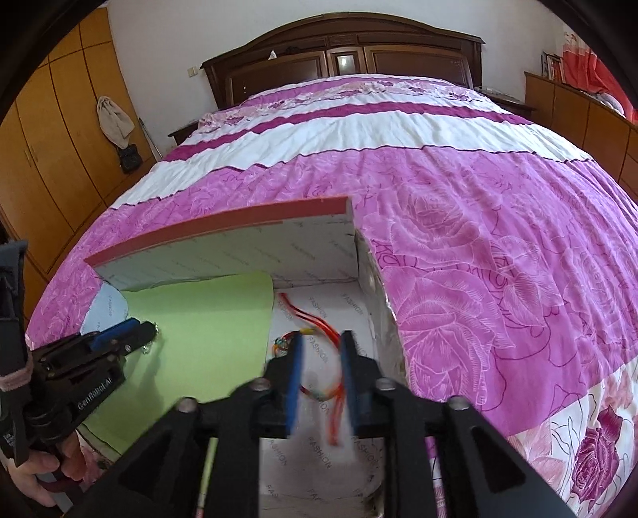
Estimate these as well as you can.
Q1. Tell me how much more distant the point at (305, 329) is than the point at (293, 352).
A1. 0.070 m.

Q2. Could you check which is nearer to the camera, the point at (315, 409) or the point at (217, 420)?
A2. The point at (217, 420).

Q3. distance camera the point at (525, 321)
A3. 0.130 m.

